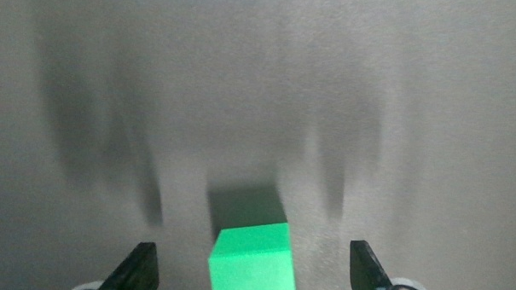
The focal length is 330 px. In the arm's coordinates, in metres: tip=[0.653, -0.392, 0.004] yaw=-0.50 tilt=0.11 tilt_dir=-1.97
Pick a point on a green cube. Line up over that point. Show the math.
Green cube: pixel (251, 266)
Going straight down, the gripper lands at: (254, 263)
Gap right in the picture ≈ 0.000 m
Gap up in the picture ≈ 0.013 m
Picture right, in the arm's axes = (cos(yaw), sin(yaw)) = (cos(-0.50), sin(-0.50)) = (0.878, -0.479)
Picture up, in the arm's axes = (-sin(yaw), cos(yaw)) = (0.479, 0.878)
Move = gap right × picture right + gap up × picture up = 0.000 × (0.878, -0.479) + 0.013 × (0.479, 0.878) = (0.006, 0.011) m
Goal = tip + move = (0.653, -0.392) + (0.006, 0.011) = (0.659, -0.381) m
Length of the move = √(0.006² + 0.011²) = 0.013 m
Already lined up (within 0.02 m)? 0.013 < 0.02, so yes
